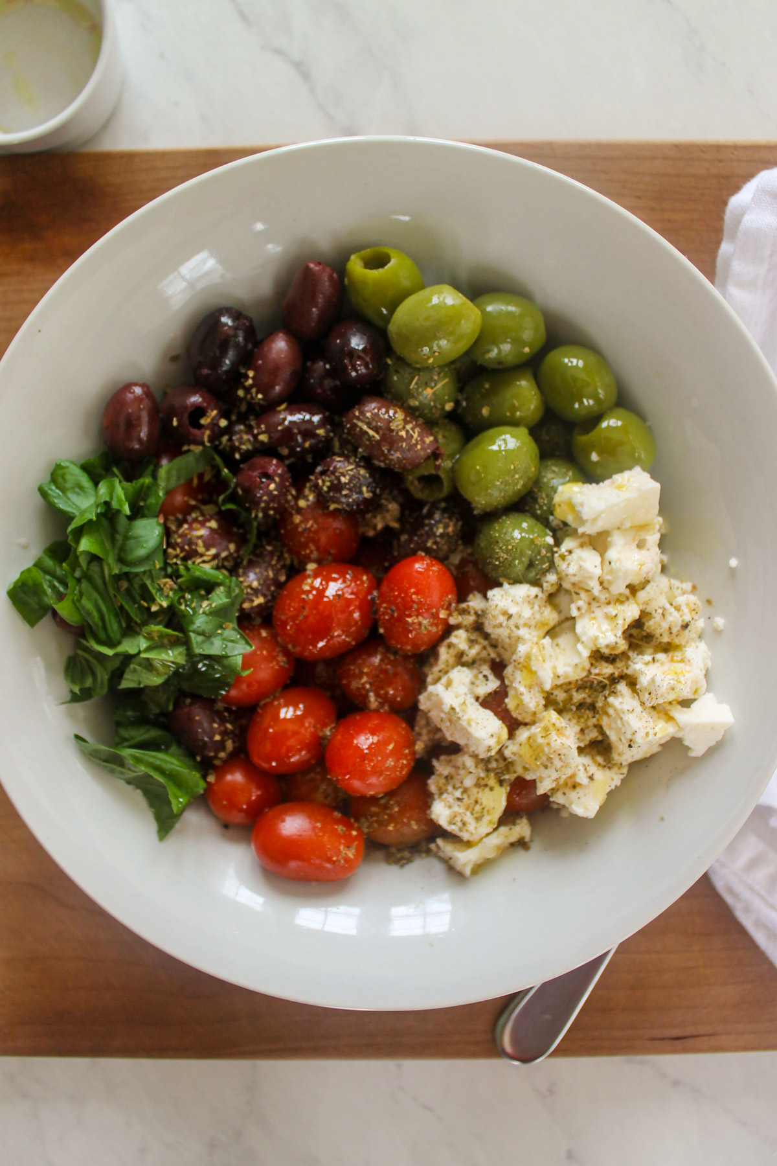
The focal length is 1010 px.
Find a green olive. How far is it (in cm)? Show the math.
Location: (434, 326)
Edge pixels: (392, 344), (475, 308)
Size in the image = √((475 − 392)² + (344 − 308)²) = 90 px
Actual size ≈ 2.4 cm
Depth = focal length × actual size ÷ size in the image = 1010 × 2.4 ÷ 90 = 26.9 cm
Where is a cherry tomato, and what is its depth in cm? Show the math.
Location: (307, 842)
Edge pixels: (252, 834), (364, 851)
Size in the image = √((364 − 252)² + (851 − 834)²) = 113 px
Actual size ≈ 3.1 cm
Depth = focal length × actual size ÷ size in the image = 1010 × 3.1 ÷ 113 = 27.7 cm
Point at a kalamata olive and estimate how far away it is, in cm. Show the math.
Location: (221, 350)
Edge pixels: (210, 392), (233, 308)
Size in the image = √((233 − 210)² + (392 − 308)²) = 87 px
Actual size ≈ 2.4 cm
Depth = focal length × actual size ÷ size in the image = 1010 × 2.4 ÷ 87 = 27.9 cm
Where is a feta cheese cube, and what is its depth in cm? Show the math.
Location: (608, 502)
Edge pixels: (553, 511), (660, 495)
Size in the image = √((660 − 553)² + (511 − 495)²) = 108 px
Actual size ≈ 2.9 cm
Depth = focal length × actual size ÷ size in the image = 1010 × 2.9 ÷ 108 = 27.1 cm
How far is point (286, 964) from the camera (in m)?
0.271
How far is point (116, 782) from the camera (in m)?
0.278
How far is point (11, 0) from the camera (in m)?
0.301
